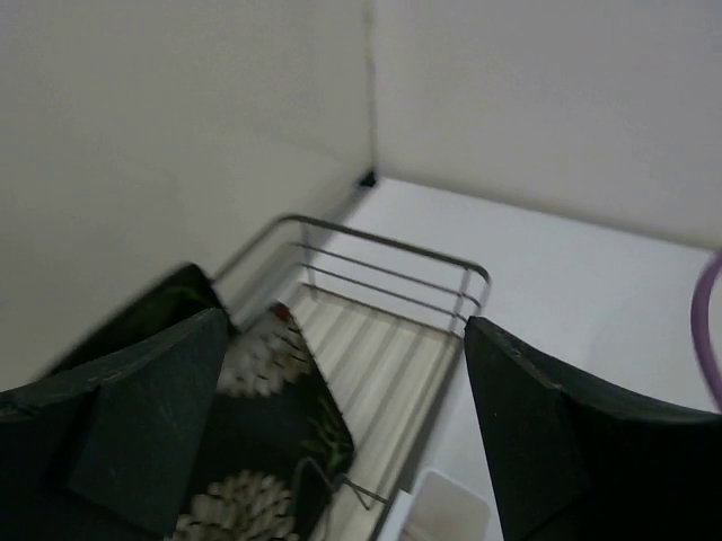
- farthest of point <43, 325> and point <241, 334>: point <43, 325>
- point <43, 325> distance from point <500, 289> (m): 0.512
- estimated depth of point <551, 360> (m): 0.102
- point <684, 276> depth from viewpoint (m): 0.602
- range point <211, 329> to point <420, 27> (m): 0.642
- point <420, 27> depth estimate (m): 0.640
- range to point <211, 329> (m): 0.138
